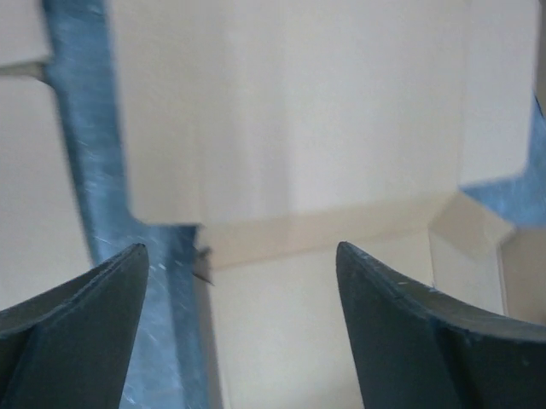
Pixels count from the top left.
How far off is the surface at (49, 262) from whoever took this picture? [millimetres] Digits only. 233
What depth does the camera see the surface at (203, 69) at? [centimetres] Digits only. 22.7
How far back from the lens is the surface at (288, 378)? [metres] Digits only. 0.330
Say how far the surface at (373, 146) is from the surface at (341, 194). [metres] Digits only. 0.046
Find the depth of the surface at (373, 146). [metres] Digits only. 0.297
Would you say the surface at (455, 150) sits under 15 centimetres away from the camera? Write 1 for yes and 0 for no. 0
